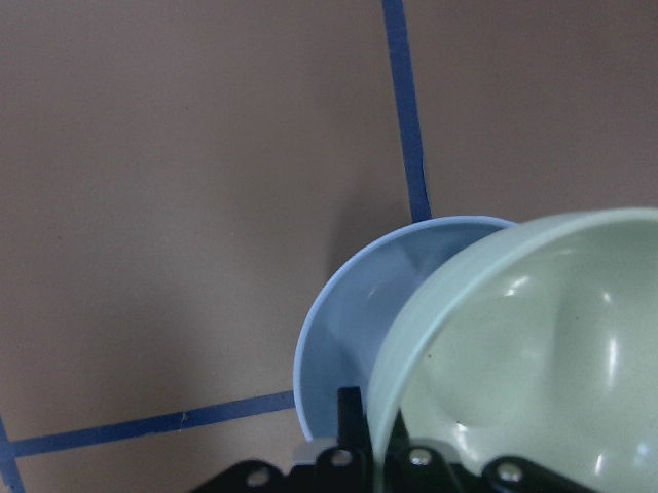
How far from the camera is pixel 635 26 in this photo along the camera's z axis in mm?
233

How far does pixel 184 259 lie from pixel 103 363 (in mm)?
72

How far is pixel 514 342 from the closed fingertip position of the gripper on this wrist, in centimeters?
5.9

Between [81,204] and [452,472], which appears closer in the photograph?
[452,472]

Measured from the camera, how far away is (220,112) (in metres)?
0.235

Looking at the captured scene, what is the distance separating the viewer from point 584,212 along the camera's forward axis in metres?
0.252

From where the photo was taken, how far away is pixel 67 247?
0.800 feet

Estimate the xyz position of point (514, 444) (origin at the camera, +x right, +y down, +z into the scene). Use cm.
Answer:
(6.8, 7.3, 17.7)

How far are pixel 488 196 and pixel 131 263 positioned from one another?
0.613 ft

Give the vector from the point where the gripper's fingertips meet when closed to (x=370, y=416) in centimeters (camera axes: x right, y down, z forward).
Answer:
(0.0, -0.9, -2.3)

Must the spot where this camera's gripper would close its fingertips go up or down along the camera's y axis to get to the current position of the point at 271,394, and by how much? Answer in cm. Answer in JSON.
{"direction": "down", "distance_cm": 2.3}

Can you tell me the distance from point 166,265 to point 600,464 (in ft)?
0.683

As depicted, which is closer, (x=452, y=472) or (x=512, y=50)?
(x=452, y=472)

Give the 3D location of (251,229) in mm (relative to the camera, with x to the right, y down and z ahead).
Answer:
(-41, -9, 245)

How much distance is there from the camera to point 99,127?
23.4 centimetres

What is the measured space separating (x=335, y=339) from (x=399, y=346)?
0.095 m

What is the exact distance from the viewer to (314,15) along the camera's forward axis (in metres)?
0.228

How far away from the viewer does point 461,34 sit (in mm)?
232

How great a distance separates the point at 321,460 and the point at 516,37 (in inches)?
8.47

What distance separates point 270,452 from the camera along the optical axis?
266 millimetres

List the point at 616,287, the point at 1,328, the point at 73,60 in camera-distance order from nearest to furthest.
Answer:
the point at 616,287 → the point at 73,60 → the point at 1,328

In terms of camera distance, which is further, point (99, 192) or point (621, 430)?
point (99, 192)

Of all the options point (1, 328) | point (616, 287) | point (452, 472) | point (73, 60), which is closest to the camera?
point (452, 472)

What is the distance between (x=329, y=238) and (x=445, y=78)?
9.8cm

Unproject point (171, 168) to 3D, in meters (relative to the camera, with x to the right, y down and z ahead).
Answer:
(-0.080, -0.039, 0.239)

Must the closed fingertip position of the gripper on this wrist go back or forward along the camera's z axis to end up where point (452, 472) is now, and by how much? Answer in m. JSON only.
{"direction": "back", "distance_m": 0.052}

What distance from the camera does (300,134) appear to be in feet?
0.779
